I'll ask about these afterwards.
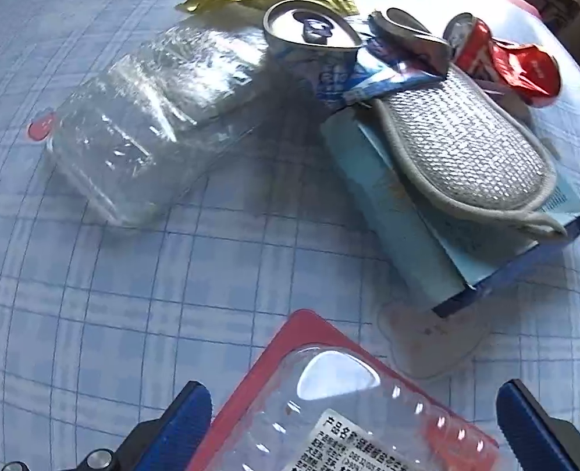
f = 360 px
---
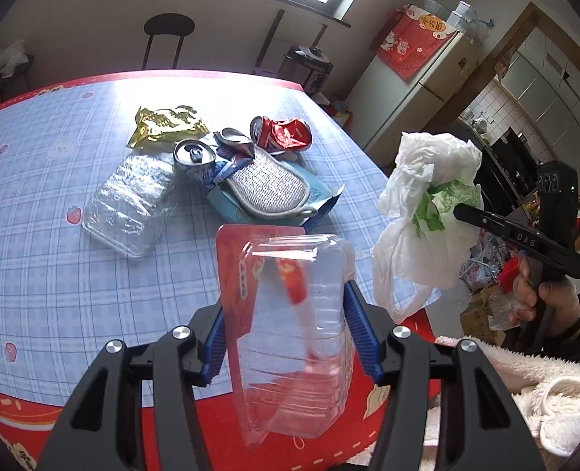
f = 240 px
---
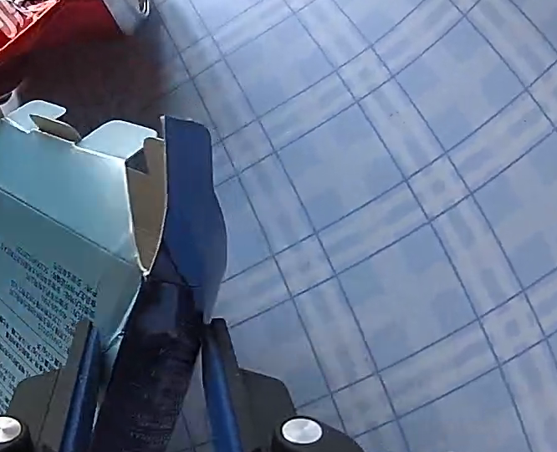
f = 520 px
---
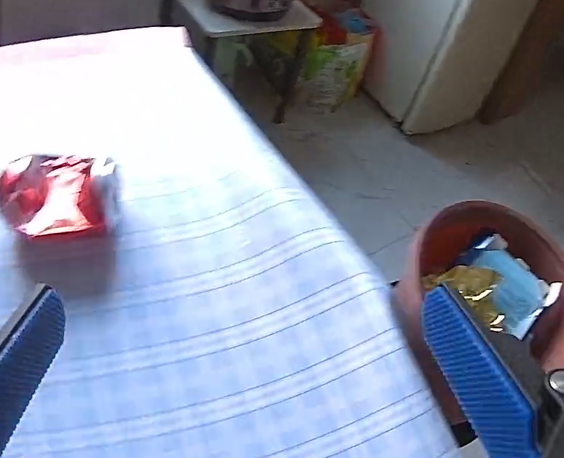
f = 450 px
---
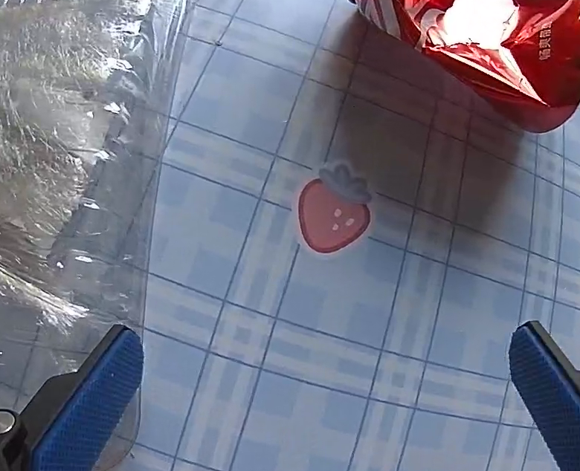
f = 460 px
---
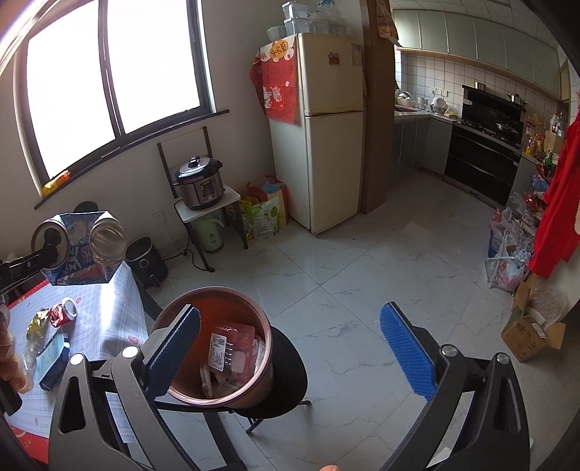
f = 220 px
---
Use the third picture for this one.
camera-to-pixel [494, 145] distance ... 15 centimetres
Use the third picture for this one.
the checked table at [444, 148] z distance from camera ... 16 centimetres
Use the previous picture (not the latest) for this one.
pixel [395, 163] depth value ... 16 centimetres
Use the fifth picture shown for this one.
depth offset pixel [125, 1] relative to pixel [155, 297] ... 2 centimetres
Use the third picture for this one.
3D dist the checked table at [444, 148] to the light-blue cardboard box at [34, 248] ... 13 centimetres
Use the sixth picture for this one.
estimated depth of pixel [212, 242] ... 154 centimetres
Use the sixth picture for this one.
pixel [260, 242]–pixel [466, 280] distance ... 152 centimetres
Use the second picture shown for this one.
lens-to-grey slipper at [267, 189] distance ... 29 centimetres
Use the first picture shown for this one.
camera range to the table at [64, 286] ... 16 centimetres
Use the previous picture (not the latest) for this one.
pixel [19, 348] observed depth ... 12 centimetres
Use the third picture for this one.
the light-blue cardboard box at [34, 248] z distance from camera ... 13 centimetres
